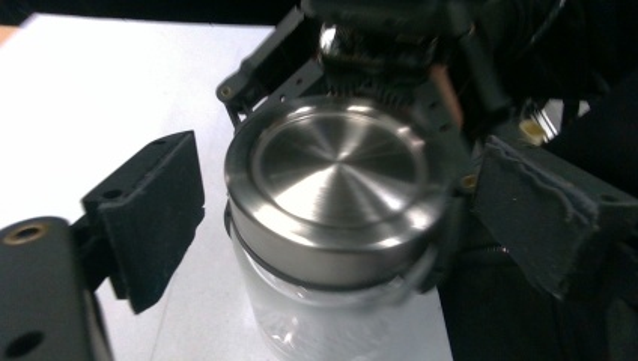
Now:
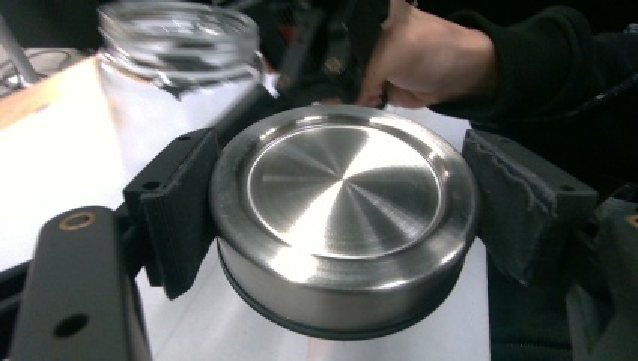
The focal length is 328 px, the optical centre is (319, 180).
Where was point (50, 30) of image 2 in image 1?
out of view
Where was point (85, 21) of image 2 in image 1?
out of view
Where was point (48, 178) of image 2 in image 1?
out of view
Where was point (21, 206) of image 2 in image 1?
out of view
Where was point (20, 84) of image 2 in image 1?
out of view
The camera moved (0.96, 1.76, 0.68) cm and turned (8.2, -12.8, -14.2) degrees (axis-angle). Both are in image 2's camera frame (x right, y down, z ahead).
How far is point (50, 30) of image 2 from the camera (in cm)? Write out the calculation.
In image 1: out of view, so can't triangulate
Depth by eye ≈ 134.7 cm
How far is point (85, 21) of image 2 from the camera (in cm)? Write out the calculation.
In image 1: out of view, so can't triangulate
Depth by eye ≈ 132.6 cm
